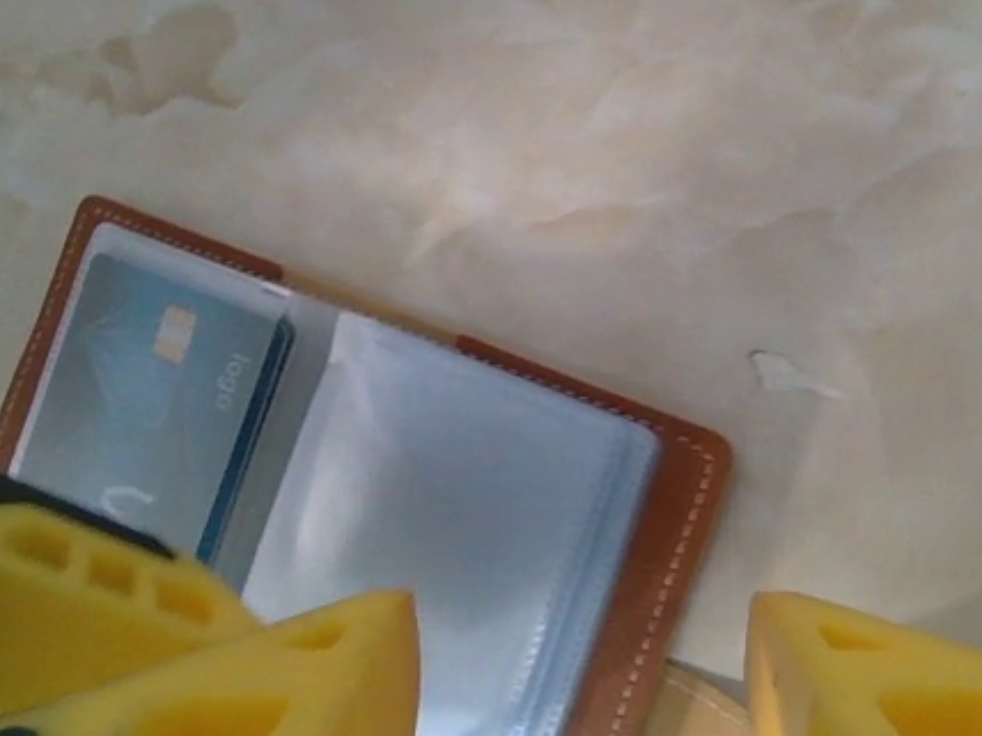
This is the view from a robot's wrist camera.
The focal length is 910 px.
Query: The blue credit card right of the gripper?
Result: No
Query: Estimate how far from the lens the blue credit card is. (in mm)
Result: 189
